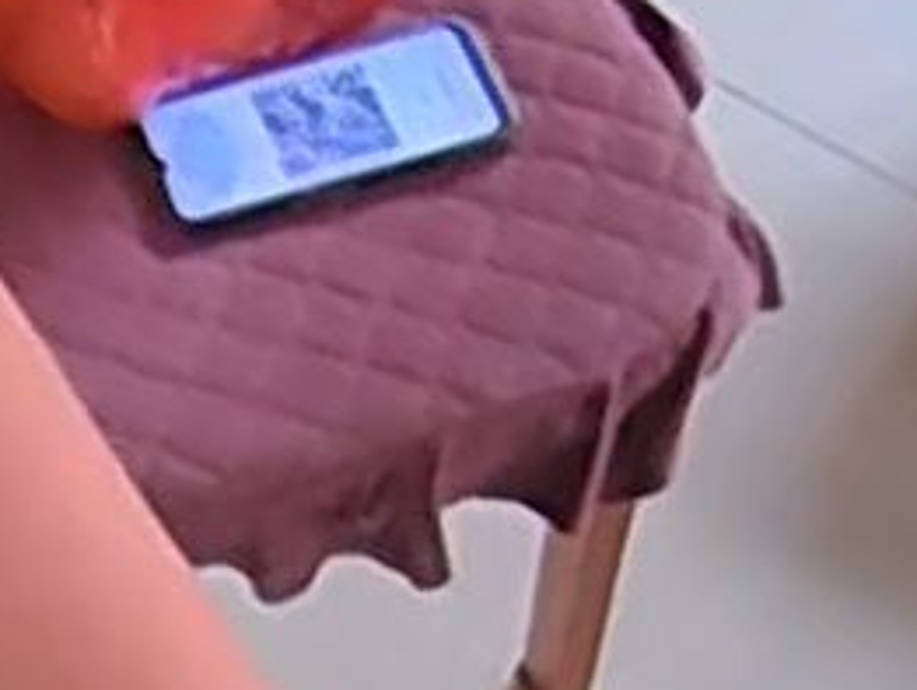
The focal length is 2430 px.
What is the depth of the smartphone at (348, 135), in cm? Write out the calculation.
Opposite edges: (155, 171), (500, 72)
Real size across the view ≈ 16.2 cm
Size in pixels = √((500 - 155)² + (171 - 72)²) = 359 px
Depth = focal length × real size / size in pixels = 2430 × 16.2 / 359 = 109.7 cm
